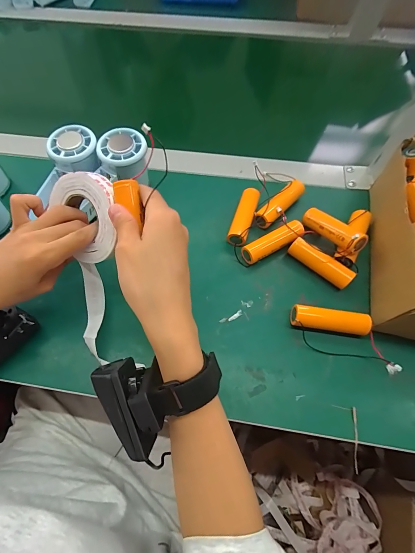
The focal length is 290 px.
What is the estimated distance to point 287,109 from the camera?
831 millimetres

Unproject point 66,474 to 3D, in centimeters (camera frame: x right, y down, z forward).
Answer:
(-17.1, 24.4, 30.4)

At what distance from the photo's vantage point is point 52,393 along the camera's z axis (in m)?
0.378

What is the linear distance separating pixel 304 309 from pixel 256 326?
49 millimetres

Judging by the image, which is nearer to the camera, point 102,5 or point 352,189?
point 352,189

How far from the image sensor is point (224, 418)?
0.203 meters

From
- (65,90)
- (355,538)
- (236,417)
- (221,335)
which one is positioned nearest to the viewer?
(236,417)

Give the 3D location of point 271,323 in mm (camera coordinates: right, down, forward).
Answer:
(65, 55, 310)

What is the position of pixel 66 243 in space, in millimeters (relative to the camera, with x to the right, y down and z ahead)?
(-123, -25, 238)

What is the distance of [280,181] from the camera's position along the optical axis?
404mm

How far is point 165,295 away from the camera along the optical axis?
0.188 metres

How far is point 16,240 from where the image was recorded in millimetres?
228

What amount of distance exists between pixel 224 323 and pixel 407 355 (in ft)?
0.609

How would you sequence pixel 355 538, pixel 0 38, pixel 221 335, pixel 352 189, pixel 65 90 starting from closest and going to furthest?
pixel 221 335
pixel 352 189
pixel 355 538
pixel 0 38
pixel 65 90

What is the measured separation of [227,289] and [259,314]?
4.4 cm

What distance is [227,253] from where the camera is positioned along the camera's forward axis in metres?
0.349

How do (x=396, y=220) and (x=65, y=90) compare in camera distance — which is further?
(x=65, y=90)

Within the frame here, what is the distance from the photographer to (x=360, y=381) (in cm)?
29.1

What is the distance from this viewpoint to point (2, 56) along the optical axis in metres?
0.730

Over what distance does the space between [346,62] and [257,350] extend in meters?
0.690

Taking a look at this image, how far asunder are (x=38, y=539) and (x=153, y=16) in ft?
2.547

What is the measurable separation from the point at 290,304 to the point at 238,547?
0.218m
